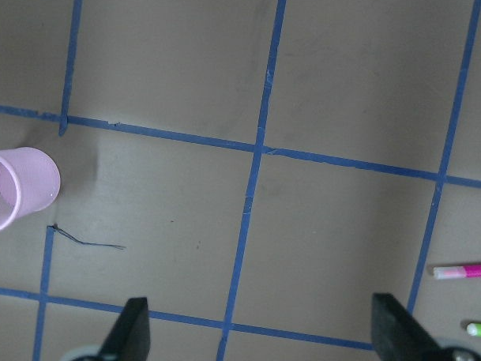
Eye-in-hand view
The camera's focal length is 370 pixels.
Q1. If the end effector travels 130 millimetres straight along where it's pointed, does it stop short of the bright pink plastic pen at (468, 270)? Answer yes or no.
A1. yes

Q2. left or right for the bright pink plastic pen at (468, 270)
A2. right

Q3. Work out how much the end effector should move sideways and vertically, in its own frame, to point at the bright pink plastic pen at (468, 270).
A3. right by 299 millimetres / down by 107 millimetres

